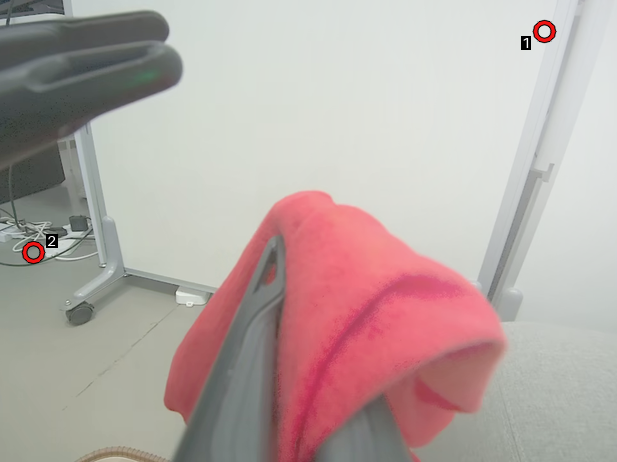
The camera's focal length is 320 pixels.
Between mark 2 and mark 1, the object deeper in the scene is mark 2.
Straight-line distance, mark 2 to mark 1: 1.638 m.
